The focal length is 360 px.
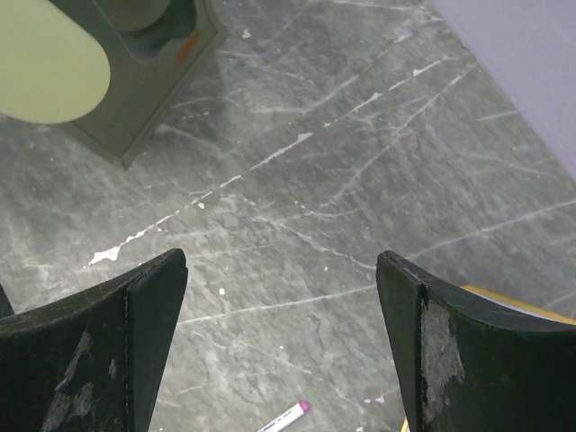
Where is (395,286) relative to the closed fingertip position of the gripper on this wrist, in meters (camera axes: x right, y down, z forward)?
(0.039, 0.009, -0.024)

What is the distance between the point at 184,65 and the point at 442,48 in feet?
1.223

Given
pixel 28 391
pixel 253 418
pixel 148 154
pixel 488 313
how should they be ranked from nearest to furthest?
pixel 28 391 → pixel 488 313 → pixel 253 418 → pixel 148 154

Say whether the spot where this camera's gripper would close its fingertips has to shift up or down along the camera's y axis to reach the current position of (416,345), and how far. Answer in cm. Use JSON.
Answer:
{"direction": "down", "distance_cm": 2.3}

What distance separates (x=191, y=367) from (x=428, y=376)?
0.381 meters

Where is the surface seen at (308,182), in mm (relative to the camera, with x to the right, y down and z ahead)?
(18, -41, 468)

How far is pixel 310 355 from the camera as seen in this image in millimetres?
422

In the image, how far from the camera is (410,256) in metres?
0.452

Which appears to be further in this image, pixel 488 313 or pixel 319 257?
pixel 319 257

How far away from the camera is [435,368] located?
0.305ft

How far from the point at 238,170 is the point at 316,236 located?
134 millimetres

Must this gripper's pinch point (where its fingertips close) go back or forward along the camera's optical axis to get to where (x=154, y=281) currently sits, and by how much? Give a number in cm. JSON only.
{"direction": "back", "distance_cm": 3.8}

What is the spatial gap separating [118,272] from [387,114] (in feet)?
1.344

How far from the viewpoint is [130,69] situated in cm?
38.6

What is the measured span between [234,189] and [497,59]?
16.06 inches

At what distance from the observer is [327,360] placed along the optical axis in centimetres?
42.2

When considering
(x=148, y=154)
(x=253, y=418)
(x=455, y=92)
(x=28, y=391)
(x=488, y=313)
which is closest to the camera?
(x=28, y=391)

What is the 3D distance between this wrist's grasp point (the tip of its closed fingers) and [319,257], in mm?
302

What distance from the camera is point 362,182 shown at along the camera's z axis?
470mm

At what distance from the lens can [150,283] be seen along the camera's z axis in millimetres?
109

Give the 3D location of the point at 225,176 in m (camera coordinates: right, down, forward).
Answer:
(-0.091, -0.048, 0.465)

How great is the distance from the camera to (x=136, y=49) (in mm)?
312

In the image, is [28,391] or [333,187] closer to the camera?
[28,391]

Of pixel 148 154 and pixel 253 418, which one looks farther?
pixel 148 154

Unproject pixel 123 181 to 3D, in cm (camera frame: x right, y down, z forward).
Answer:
(-22.3, -4.2, 45.9)

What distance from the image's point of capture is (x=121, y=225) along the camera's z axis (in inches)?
17.58

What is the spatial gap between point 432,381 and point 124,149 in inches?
18.35
